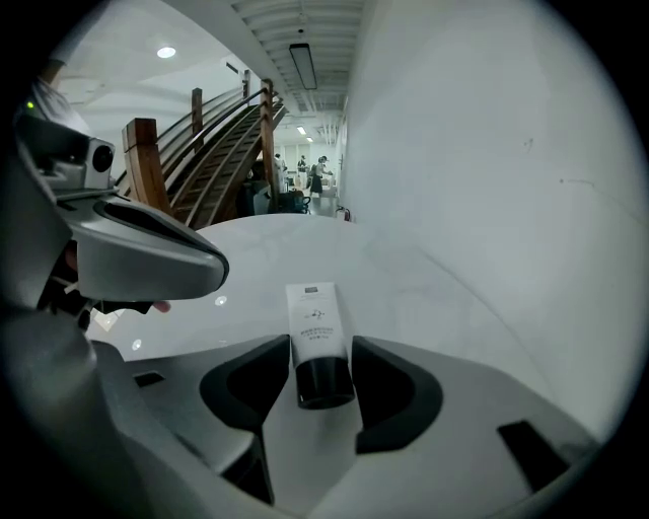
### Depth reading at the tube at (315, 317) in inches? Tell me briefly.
4.3 in.

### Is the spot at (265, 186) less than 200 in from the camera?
Yes.

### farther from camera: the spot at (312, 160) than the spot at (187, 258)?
Yes.

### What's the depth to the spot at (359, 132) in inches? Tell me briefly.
39.4 in or so.

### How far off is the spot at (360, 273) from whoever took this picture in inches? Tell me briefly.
Maybe 7.6 in.

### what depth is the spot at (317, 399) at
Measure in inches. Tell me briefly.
It's roughly 2.6 in from the lens.

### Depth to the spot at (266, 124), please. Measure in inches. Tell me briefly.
It's 60.9 in away.

